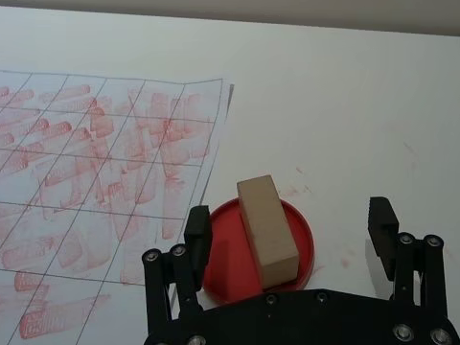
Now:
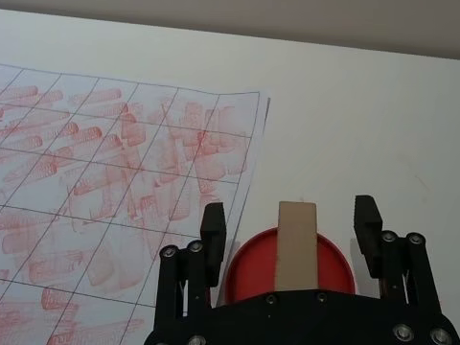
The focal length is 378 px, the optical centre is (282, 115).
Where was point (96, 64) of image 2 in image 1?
[65, 63]
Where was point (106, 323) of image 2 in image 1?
[76, 300]
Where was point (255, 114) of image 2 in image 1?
[219, 101]
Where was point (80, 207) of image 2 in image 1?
[50, 197]
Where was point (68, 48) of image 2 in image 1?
[38, 49]
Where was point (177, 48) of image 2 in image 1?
[144, 43]
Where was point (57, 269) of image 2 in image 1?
[29, 255]
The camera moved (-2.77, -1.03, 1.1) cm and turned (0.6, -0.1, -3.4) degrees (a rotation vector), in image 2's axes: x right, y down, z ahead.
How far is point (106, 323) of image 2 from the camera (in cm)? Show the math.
Same point in image 1: (76, 300)
Lens distortion: small
With the camera's turn undone = (76, 300) rotated by (-0.6, 0.1, 3.4) degrees = (65, 292)
Parallax in x = 65 - 106 = -41 px
Pixels from centre = 65 - 282 = -217 px
Depth = (focal length × move right - pixels from centre × move ahead) / parallax = (378 × (-2.77) - (-217) × 1.1) / (-41) = (-1047.06 - (-238.7)) / (-41) = -808.36 / (-41) = 19.7 cm
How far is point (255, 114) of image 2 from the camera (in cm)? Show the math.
Same point in image 1: (219, 101)
Lens distortion: small
With the camera's turn undone = (219, 101) rotated by (-0.6, 0.1, 3.4) degrees = (221, 101)
Parallax in x = 221 - 255 = -34 px
Pixels from centre = 221 - 282 = -61 px
Depth = (focal length × move right - pixels from centre × move ahead) / parallax = (378 × (-2.77) - (-61) × 1.1) / (-34) = (-1047.06 - (-67.1)) / (-34) = -979.96 / (-34) = 28.8 cm
